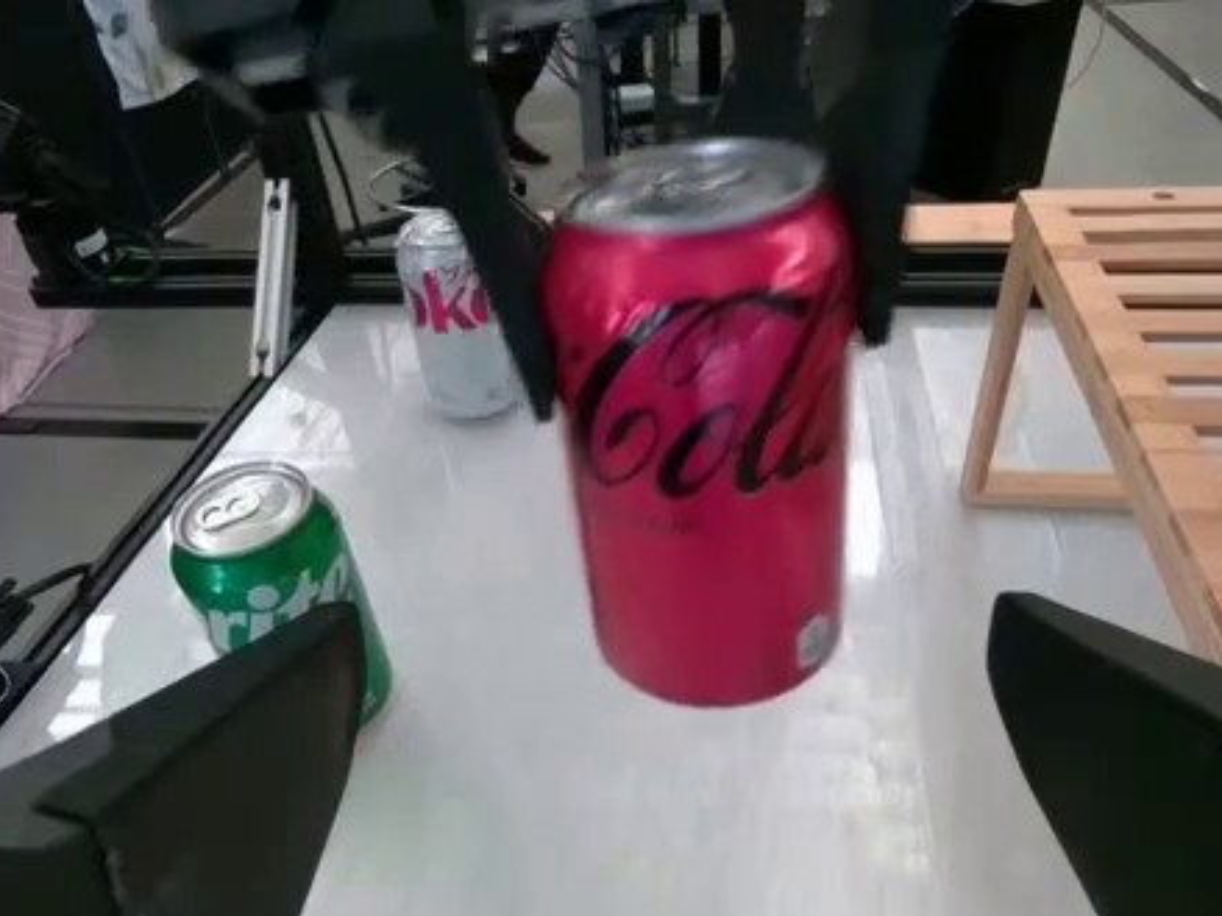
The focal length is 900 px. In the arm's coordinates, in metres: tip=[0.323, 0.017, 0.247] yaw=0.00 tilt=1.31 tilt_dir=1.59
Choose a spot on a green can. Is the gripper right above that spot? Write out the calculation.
Green can: at (260, 552)
Where the gripper would land: below the image
Gap right in the image: about -0.145 m
Gap up in the image: about 0.181 m
Image right, in the arm's axes = (cos(yaw), sin(yaw)) = (cos(0.00), sin(0.00)) = (1.000, 0.000)
Image up, in the arm's axes = (-sin(yaw), cos(yaw)) = (0.000, 1.000)
Move = gap right * image right + gap up * image up = -0.145 * (1.000, 0.000) + 0.181 * (0.000, 1.000) = (-0.145, 0.181) m
Goal = tip + move = (0.323, 0.017) + (-0.145, 0.181) = (0.178, 0.198) m
Distance to move = sqrt((-0.145)^2 + 0.181^2) = 0.232 m
Lined up (within 0.02 m)? 0.232 >= 0.02, so no
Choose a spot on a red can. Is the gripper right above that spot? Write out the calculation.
Red can: at (700, 263)
Where the gripper would land: below the image
Gap right in the image: about 0.009 m
Gap up in the image: about 0.073 m
Image right, in the arm's axes = (cos(yaw), sin(yaw)) = (cos(0.00), sin(0.00)) = (1.000, 0.000)
Image up, in the arm's axes = (-sin(yaw), cos(yaw)) = (0.000, 1.000)
Move = gap right * image right + gap up * image up = 0.009 * (1.000, 0.000) + 0.073 * (0.000, 1.000) = (0.009, 0.073) m
Goal = tip + move = (0.323, 0.017) + (0.009, 0.073) = (0.332, 0.090) m
Distance to move = sqrt(0.009^2 + 0.073^2) = 0.074 m
Lined up (within 0.02 m)? 0.074 >= 0.02, so no
